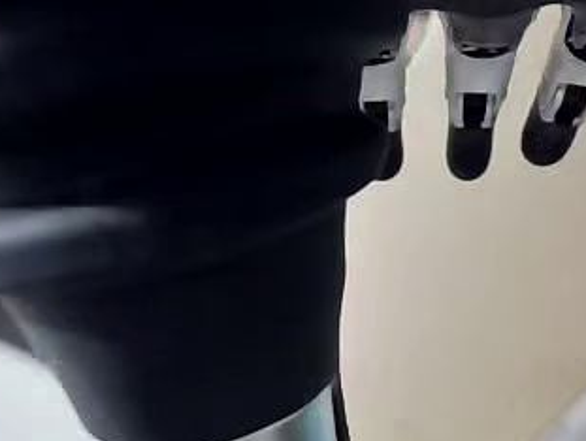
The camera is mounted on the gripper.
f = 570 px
Prompt: Where along the depth axis is the spot at (336, 353), counting from the camera?
Response: ~0.075 m

Prompt: Could you estimate how far the spot at (195, 436) is from the camera?
Response: ~0.065 m

Prompt: What depth does the camera see the spot at (317, 223) at?
Response: ~0.064 m

Prompt: how far is the spot at (40, 183) from the spot at (308, 379) in real life
Response: ~0.036 m

Prompt: The spot at (266, 379) is how far from the camera?
Response: ~0.066 m

Prompt: Let me know the depth of the spot at (308, 379).
Response: ~0.070 m

